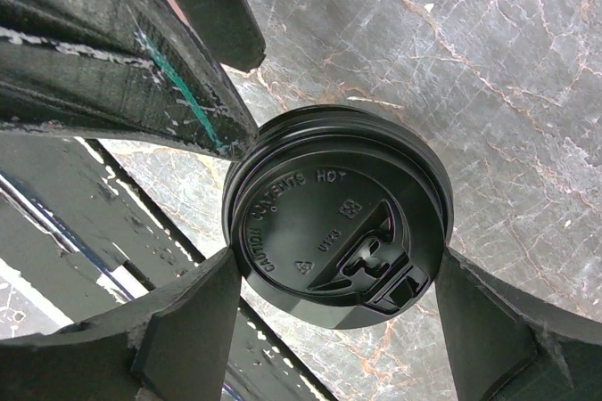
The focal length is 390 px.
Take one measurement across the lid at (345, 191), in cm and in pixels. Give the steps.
Actual size ≈ 8.1 cm
Opposite edges: (295, 314), (377, 117)
Size in pixels = √((377 − 295)² + (314 − 117)²) = 213 px
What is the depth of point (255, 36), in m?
0.133
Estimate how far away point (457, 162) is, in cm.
24.8
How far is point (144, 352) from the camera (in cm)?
7.3
